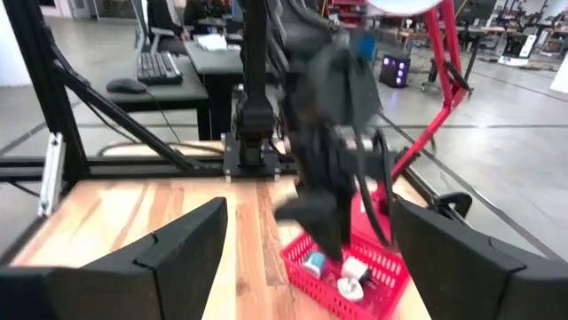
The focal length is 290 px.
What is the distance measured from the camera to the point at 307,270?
406mm

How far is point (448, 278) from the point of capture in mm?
76

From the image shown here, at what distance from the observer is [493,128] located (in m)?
3.46

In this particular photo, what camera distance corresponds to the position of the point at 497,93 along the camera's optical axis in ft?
15.66

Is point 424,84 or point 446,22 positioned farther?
point 424,84

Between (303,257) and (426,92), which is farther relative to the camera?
(426,92)

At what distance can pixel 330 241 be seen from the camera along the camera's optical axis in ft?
1.05

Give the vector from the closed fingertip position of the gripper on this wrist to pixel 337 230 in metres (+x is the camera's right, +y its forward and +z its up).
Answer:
(0.048, 0.207, -0.057)

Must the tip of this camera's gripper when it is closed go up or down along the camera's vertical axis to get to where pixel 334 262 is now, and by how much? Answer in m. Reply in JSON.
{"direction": "down", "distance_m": 0.099}

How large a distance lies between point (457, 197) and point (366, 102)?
1.446 ft

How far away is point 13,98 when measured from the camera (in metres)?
3.15

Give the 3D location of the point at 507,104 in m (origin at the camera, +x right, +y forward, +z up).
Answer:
(3.391, 4.336, 0.868)

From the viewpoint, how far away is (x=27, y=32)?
1.491ft

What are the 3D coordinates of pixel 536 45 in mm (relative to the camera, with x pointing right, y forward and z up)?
(4589, 5195, 2104)

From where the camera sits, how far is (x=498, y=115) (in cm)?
387.9

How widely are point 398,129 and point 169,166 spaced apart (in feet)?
10.11

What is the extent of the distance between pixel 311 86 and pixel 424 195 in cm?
47.4

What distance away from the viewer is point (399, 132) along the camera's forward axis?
3.20 metres

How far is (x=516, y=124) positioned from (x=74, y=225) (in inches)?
182.76

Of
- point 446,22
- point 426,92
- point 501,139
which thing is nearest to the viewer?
point 446,22

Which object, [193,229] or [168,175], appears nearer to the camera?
[193,229]

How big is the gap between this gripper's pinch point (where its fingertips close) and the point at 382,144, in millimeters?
207

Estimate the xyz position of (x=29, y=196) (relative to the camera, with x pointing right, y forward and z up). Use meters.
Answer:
(-0.483, 0.541, -0.067)

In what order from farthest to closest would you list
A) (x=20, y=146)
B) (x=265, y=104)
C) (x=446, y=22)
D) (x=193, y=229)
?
(x=20, y=146), (x=265, y=104), (x=446, y=22), (x=193, y=229)

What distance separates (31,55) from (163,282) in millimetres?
597

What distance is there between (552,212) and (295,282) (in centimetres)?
258.8

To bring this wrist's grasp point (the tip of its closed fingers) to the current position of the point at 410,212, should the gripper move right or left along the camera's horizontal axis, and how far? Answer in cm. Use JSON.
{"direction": "right", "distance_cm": 3.1}
